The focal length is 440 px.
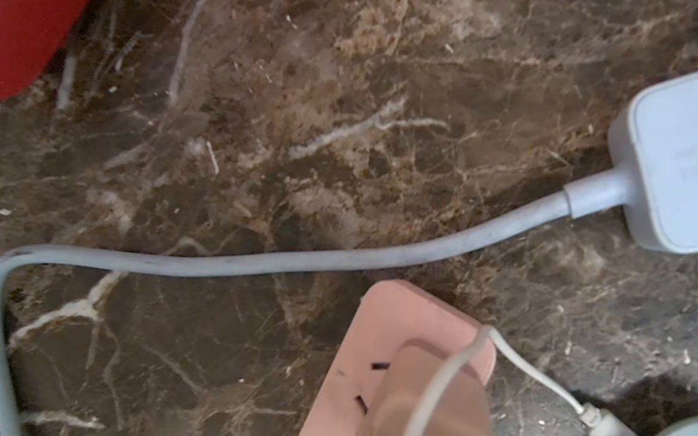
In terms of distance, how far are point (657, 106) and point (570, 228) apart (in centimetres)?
4.4

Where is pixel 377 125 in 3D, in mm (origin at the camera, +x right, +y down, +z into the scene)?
(11, -31, 164)

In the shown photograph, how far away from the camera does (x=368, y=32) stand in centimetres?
16.7

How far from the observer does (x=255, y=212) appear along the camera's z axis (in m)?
0.176

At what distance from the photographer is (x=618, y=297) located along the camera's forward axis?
135 mm

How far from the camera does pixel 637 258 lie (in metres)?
0.134

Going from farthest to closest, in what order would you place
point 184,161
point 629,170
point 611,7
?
point 184,161
point 611,7
point 629,170

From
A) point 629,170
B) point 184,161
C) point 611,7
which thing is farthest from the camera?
point 184,161

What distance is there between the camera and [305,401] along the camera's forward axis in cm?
16.6

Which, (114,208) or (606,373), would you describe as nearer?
(606,373)

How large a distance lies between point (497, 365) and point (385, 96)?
0.326 feet

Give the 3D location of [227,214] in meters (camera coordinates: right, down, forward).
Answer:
(-0.047, -0.001, 0.180)

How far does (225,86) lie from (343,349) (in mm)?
109

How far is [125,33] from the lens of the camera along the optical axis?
198mm

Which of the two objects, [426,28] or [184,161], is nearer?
[426,28]

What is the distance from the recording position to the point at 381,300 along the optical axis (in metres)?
0.132

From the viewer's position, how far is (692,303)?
129 mm

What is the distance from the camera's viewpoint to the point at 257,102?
0.586ft

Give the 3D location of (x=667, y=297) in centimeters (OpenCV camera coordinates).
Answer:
(10.5, 2.4, 13.1)

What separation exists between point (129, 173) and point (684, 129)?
0.198m

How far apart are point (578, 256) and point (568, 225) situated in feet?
0.035

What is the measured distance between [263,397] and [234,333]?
26 mm
